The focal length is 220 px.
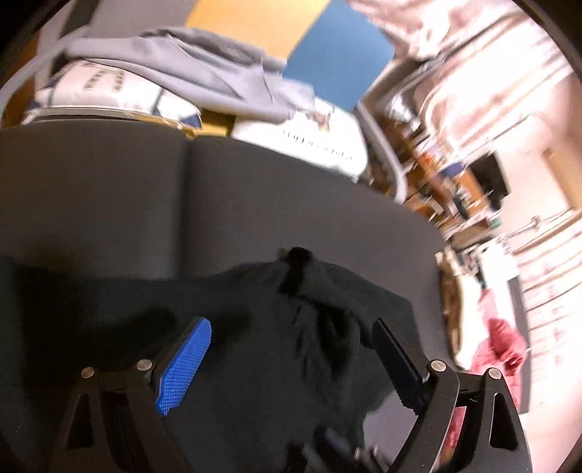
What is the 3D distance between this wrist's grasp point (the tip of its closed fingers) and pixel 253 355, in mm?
63

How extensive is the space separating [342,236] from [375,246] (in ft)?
0.26

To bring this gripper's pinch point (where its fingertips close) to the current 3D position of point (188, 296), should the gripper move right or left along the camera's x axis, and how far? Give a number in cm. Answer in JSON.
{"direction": "left", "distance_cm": 8.0}

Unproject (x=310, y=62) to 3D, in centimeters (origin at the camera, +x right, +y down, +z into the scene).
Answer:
(7.2, -66.1, 55.9)

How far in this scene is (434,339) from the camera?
373 mm

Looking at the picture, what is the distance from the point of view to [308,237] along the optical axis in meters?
0.27

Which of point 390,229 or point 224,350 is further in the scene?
point 390,229

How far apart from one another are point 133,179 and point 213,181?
0.09 metres

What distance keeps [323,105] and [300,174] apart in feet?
1.66

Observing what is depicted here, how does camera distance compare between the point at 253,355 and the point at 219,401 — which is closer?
the point at 219,401

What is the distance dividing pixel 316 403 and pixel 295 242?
174 millimetres

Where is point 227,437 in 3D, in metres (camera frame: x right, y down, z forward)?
(-0.047, 0.140, 0.124)

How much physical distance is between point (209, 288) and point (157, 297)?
0.04m

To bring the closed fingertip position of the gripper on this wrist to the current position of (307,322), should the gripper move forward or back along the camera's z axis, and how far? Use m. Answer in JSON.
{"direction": "forward", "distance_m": 0.072}

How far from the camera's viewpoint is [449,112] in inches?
33.03

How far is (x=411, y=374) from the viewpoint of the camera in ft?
0.22

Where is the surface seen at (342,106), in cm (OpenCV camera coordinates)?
(21.3, -59.5, 74.3)

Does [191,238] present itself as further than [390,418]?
No

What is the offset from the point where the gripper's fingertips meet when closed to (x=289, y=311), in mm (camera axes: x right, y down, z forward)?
(0, 17, 69)

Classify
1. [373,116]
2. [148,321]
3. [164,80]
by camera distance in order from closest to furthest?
[148,321] → [164,80] → [373,116]

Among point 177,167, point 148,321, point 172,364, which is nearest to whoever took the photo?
point 172,364

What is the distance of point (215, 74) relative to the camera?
0.40 m

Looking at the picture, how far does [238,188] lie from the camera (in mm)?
241

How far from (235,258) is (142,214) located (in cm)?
10.1

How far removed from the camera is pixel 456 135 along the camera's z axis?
97.8 cm

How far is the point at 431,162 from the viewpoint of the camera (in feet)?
3.44

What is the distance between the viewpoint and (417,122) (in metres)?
0.92
